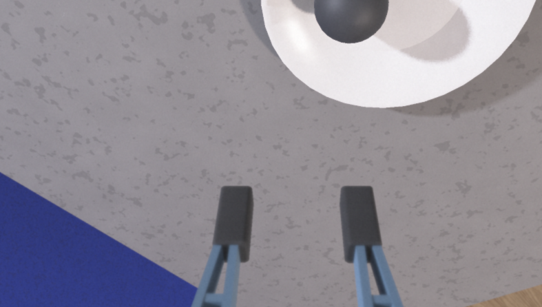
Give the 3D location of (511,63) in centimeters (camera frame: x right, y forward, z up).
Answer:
(16.6, 32.1, 6.3)

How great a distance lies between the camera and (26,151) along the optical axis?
0.411 m

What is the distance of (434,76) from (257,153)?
15.6cm

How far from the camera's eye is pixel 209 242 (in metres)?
0.490

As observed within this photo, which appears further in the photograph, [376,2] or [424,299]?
[424,299]

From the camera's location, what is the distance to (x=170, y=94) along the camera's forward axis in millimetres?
357

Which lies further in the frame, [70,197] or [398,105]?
[70,197]

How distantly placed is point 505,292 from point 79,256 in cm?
52.2

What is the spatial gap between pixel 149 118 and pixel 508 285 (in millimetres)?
422

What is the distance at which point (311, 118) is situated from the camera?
36.6cm

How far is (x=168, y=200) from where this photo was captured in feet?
1.465

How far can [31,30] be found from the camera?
0.326m

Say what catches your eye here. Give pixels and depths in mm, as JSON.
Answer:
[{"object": "ball", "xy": [350, 10], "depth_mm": 251}, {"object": "plate", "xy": [408, 44], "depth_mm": 311}]

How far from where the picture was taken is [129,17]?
314 mm

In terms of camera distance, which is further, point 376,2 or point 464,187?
point 464,187

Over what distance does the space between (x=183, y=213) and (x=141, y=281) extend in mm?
268

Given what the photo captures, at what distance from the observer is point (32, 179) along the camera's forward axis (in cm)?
43.7

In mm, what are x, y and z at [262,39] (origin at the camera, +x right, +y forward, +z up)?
(-6, 319, 78)
